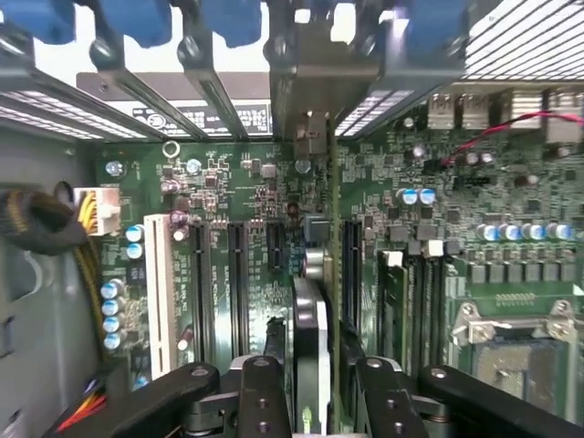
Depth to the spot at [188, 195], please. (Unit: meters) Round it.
0.19 m
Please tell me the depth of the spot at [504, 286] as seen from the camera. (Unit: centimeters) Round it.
20 cm
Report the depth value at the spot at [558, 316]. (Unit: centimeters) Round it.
20 cm
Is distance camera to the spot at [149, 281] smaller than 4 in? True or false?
False
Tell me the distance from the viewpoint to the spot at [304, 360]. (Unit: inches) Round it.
5 in
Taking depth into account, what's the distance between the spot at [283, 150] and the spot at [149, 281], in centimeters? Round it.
10 cm
